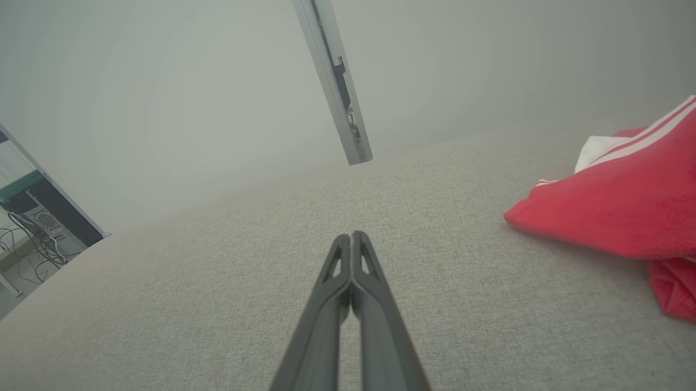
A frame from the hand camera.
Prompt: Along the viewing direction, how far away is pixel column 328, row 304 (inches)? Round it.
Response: 3 inches

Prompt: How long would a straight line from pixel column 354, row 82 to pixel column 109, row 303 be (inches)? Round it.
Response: 24 inches

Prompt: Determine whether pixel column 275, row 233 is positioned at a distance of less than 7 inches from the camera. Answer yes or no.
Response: No

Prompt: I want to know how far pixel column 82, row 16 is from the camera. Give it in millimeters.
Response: 574 millimeters

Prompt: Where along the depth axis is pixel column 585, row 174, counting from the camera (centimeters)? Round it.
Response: 20 centimeters

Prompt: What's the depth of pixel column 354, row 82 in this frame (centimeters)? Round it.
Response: 63 centimeters

